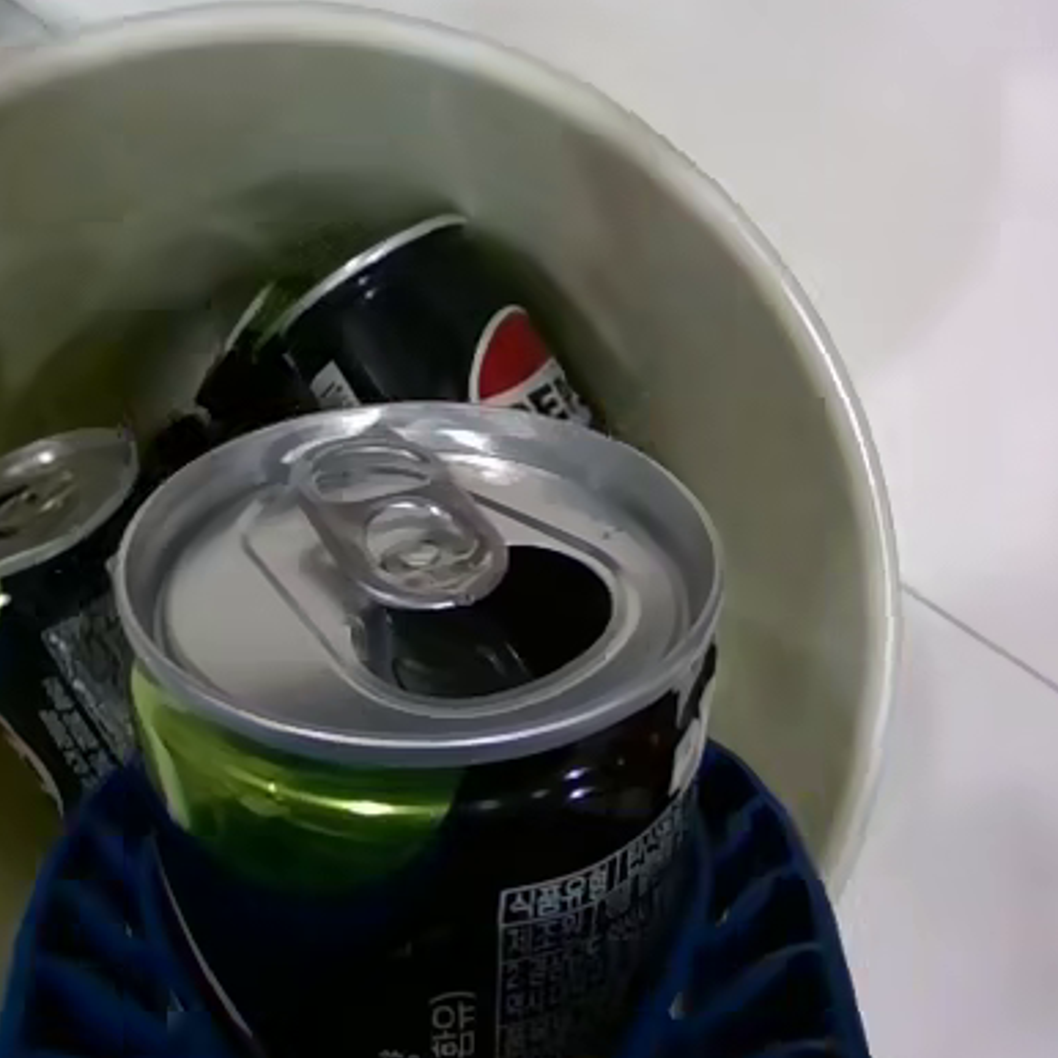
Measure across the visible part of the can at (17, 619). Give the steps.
True span ≈ 6.3 cm
Edge pixels: (16, 749), (20, 447)
Span in the image = √((20 − 16)² + (749 − 447)²) = 302 px
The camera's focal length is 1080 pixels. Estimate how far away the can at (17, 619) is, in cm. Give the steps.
Depth = focal length × true span / span in the image = 1080 × 6.3 / 302 = 22.5 cm
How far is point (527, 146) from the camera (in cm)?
19.6
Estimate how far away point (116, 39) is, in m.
0.17
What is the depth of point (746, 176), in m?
0.42
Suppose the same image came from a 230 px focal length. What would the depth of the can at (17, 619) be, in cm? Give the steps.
Depth = focal length × true span / span in the image = 230 × 6.3 / 302 = 4.8 cm
